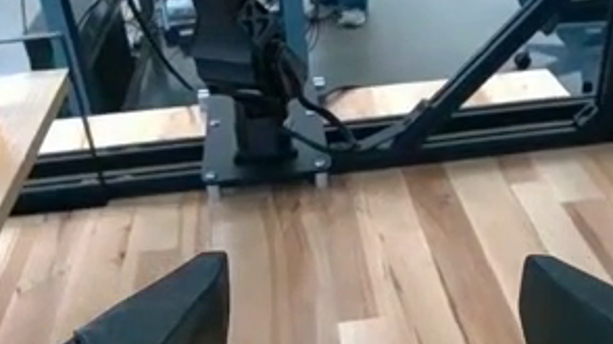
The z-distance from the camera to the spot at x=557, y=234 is 57.7 cm.
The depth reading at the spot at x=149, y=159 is 70.8 cm.
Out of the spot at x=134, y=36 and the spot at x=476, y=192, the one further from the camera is the spot at x=134, y=36.
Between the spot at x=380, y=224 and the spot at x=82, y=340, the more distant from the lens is the spot at x=380, y=224.
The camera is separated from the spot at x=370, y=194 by 64.9 cm.
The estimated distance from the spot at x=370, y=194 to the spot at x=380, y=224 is 4.7 cm.
